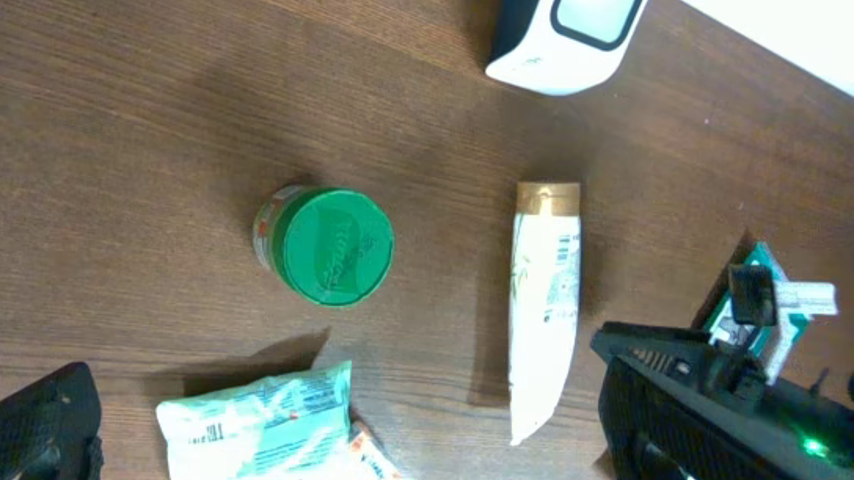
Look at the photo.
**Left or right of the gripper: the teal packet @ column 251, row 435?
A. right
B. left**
B. left

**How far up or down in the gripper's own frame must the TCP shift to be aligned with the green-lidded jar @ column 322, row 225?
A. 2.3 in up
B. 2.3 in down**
B. 2.3 in down

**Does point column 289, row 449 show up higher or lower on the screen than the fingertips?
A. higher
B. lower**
B. lower

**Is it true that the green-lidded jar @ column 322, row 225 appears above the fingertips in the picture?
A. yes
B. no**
A. yes

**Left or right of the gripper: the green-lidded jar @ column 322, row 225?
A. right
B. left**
B. left

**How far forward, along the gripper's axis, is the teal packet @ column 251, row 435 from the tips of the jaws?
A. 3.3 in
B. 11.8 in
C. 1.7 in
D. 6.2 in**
D. 6.2 in

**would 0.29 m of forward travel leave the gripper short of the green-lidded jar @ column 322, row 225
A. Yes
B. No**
B. No

